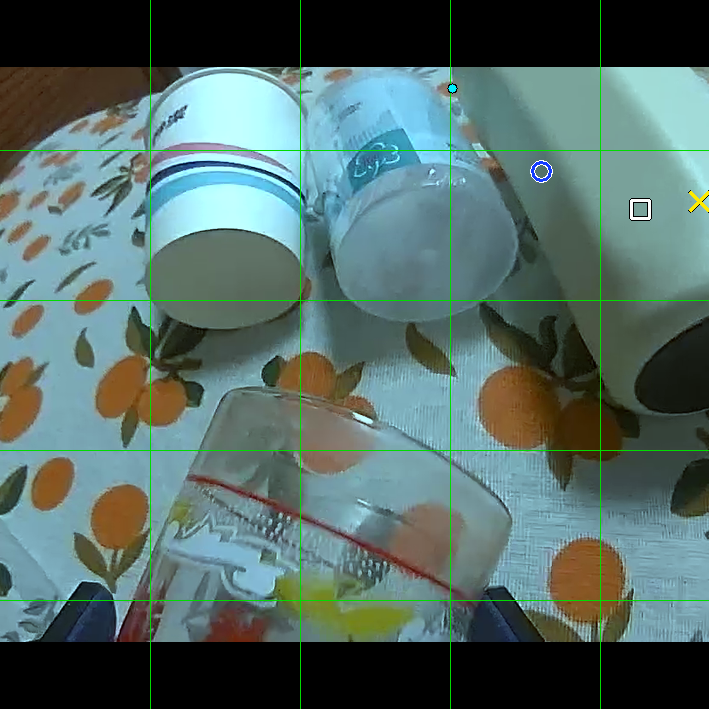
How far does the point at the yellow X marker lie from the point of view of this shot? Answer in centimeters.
9.1 cm
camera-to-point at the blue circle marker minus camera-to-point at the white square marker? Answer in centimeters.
3.1 cm
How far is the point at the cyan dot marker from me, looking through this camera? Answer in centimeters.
27.0 cm
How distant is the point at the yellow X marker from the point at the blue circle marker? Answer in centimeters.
4.9 cm
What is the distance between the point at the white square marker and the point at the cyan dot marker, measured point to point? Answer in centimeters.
20.7 cm
